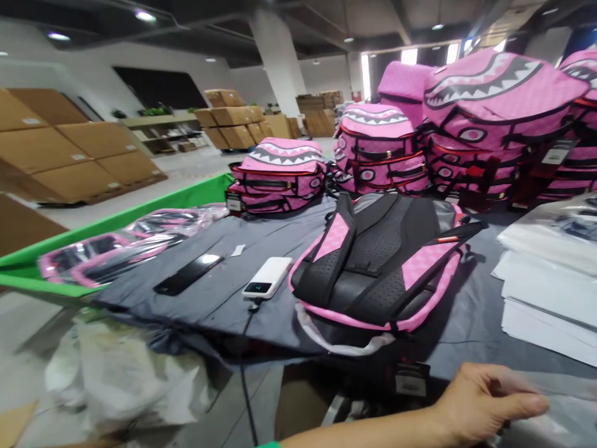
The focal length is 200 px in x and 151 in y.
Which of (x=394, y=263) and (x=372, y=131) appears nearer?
(x=394, y=263)

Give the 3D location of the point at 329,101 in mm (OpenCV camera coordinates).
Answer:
(967, -4697, 5989)

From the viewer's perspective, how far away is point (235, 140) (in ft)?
19.98

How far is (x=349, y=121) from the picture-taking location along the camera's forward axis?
0.81 meters

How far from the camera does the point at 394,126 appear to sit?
74.1 centimetres

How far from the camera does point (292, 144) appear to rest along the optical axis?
1018 millimetres

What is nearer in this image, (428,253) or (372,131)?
(428,253)

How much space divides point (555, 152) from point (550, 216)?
28.1cm

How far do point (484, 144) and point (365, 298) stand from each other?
27.60 inches

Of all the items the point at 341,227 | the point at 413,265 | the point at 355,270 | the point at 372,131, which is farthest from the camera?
the point at 372,131

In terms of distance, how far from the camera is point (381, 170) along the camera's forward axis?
71.3 centimetres

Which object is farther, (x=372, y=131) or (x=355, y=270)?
(x=372, y=131)

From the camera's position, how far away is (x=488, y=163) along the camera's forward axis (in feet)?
1.64

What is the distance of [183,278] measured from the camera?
28.06 inches

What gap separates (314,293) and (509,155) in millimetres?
793

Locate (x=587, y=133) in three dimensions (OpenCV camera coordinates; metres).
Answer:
(0.808, -0.356, 0.346)

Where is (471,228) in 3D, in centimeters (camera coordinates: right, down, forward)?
(39.4, 1.4, 36.7)

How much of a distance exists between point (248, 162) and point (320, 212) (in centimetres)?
40.6

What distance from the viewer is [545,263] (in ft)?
1.05

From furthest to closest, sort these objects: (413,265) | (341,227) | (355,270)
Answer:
(341,227) > (355,270) > (413,265)

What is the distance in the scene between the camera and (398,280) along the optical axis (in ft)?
0.96

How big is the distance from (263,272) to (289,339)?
0.721 ft

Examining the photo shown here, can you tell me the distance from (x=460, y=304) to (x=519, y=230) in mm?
404
